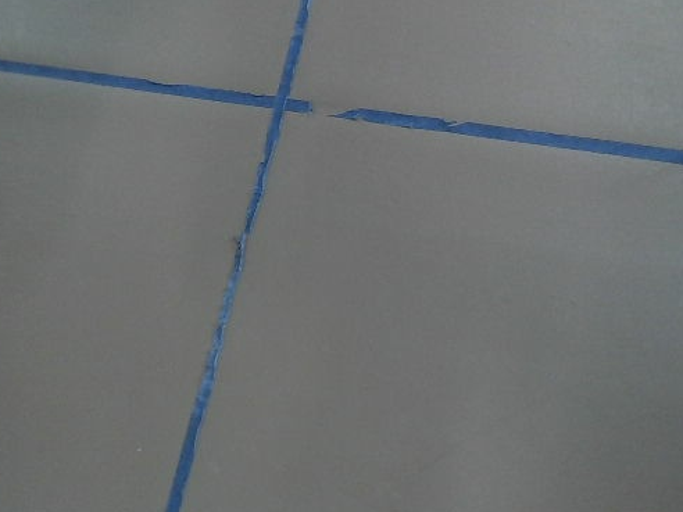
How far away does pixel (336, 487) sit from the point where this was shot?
16.3 in, roughly.
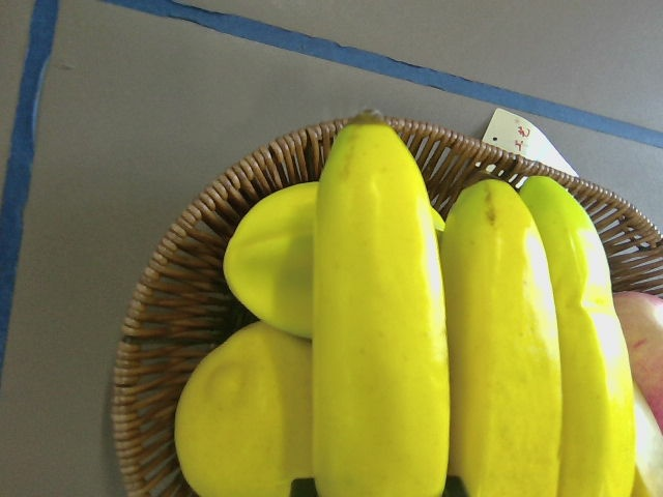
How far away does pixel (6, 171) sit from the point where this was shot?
8.1 in, roughly.
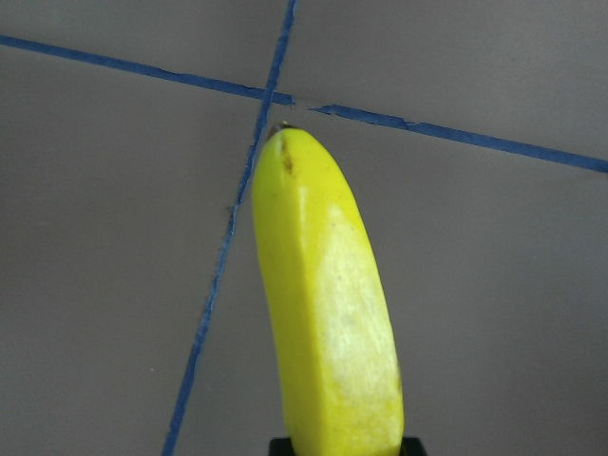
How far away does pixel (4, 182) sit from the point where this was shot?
17.1 in, roughly.
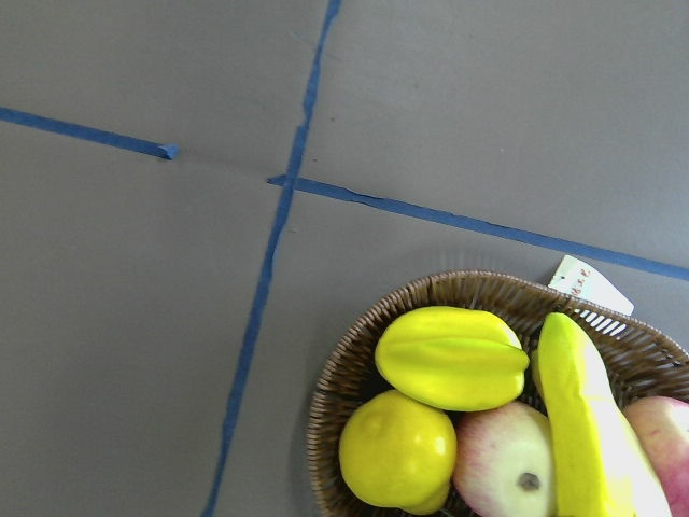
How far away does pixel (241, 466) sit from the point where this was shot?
14.5 in, roughly.
